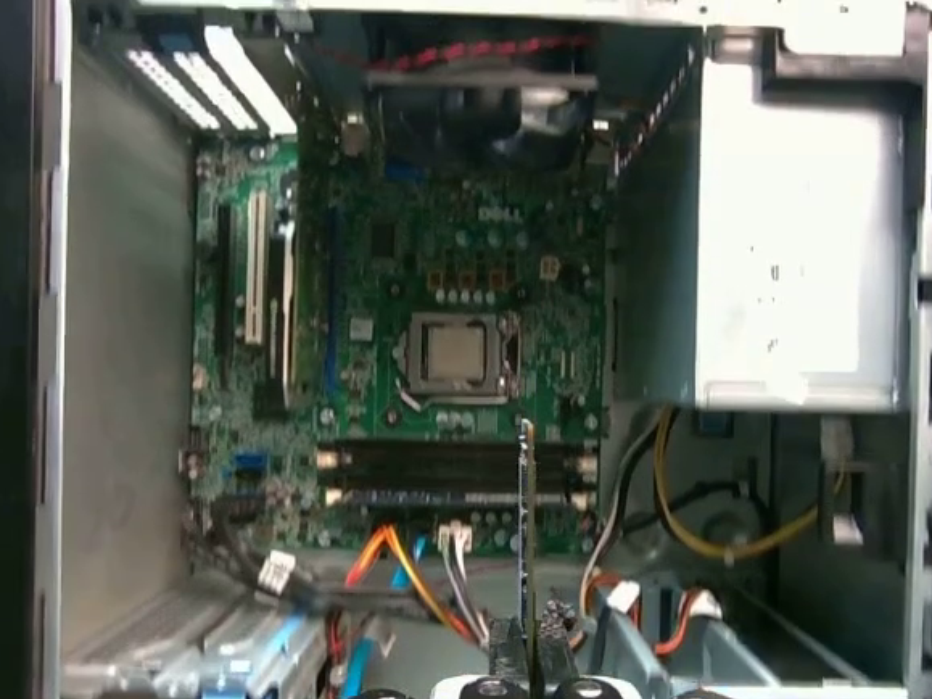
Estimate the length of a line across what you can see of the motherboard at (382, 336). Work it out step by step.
Real span: about 24.2 cm
Edge pixels: (196, 326), (604, 348)
Span in pixels = sqrt((604 - 196)^2 + (348 - 326)^2) = 409 px
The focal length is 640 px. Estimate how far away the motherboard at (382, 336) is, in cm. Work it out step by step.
Distance = focal length * real span / span in pixels = 640 * 24.2 / 409 = 37.9 cm
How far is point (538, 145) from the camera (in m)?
0.310
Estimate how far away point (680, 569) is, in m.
0.389
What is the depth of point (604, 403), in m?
0.389
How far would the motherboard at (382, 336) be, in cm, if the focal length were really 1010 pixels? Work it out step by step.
Distance = focal length * real span / span in pixels = 1010 * 24.2 / 409 = 59.8 cm
